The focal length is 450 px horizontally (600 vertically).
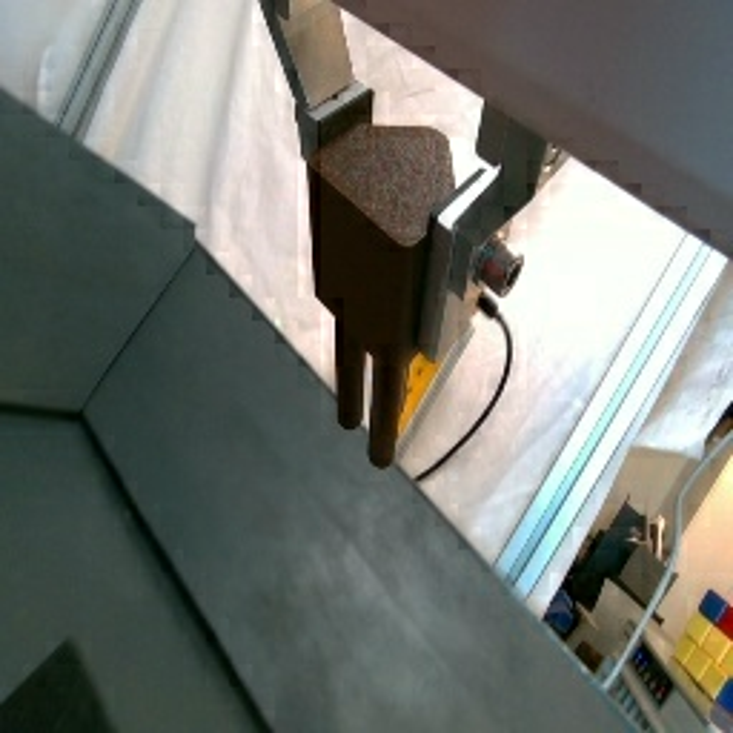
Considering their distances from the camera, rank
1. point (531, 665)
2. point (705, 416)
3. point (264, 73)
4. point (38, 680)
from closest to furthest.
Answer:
point (38, 680) → point (531, 665) → point (705, 416) → point (264, 73)

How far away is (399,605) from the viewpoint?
1.221ft

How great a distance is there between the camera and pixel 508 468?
0.498 meters

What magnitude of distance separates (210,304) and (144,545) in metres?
0.227

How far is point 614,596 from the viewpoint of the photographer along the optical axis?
7.257ft

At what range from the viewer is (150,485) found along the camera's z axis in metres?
0.395

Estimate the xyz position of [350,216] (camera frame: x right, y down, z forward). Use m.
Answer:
(-0.002, -0.031, 0.119)

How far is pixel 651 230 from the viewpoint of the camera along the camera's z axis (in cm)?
47.9

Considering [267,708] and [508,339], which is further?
[508,339]

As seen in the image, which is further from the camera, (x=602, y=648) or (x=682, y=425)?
(x=602, y=648)

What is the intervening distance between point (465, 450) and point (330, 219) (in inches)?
16.80

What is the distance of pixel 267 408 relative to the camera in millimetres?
458

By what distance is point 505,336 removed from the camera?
0.480 m

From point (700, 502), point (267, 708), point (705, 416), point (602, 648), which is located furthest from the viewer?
point (700, 502)

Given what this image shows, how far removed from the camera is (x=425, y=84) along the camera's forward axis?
657mm

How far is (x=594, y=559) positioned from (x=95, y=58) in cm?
339.6

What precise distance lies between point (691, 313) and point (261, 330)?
0.446 metres

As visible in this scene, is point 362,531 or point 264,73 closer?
point 362,531

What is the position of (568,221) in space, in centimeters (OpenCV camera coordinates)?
(24.3, -12.8, 51.4)

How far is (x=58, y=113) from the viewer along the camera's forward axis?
0.823m

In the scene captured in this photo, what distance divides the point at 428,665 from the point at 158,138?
0.782 meters

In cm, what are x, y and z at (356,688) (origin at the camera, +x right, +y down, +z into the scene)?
(-0.1, 17.9, 33.4)

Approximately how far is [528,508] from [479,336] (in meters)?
0.157
